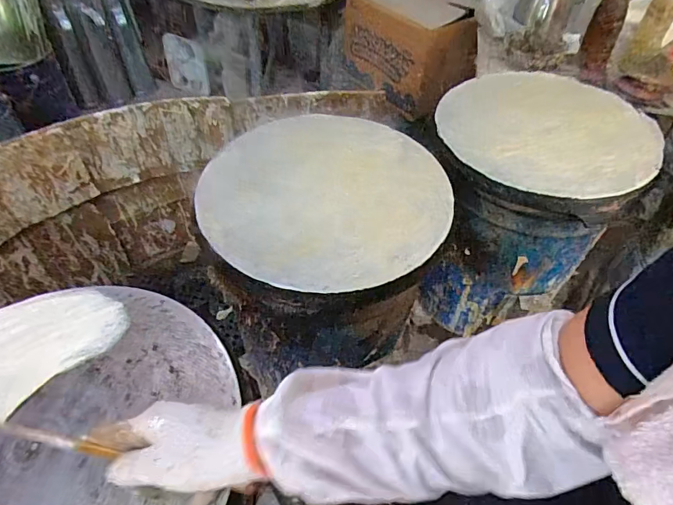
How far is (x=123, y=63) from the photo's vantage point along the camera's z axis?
221.6 cm

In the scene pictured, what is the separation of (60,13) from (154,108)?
1422 mm

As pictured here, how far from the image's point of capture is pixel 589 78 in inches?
42.59

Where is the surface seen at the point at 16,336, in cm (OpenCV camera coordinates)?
(-37.8, 9.9, 51.7)

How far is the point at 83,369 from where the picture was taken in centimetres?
49.5

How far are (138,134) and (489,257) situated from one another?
84.7cm

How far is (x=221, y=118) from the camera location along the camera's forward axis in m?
1.041

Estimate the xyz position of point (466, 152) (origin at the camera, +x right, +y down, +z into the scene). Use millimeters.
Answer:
(232, -178, 761)

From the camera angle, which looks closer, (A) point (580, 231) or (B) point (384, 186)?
(B) point (384, 186)

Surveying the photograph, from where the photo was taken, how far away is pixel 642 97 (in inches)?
40.84

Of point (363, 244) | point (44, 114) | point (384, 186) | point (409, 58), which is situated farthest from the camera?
point (44, 114)

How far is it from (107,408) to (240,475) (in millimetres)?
205

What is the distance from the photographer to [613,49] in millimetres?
1080

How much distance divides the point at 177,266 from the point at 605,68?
4.394ft

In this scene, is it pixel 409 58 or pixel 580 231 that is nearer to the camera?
pixel 580 231

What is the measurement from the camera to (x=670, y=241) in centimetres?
88.5

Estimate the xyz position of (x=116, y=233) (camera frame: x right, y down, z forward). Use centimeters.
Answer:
(-61.1, -5.3, 120.5)

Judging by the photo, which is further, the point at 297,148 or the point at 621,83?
the point at 621,83

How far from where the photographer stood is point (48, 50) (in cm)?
199.6

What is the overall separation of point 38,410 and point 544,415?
0.484 m

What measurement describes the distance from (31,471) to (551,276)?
2.886 ft

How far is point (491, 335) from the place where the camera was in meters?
0.344

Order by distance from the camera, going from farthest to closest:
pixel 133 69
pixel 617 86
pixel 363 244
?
pixel 133 69 → pixel 617 86 → pixel 363 244
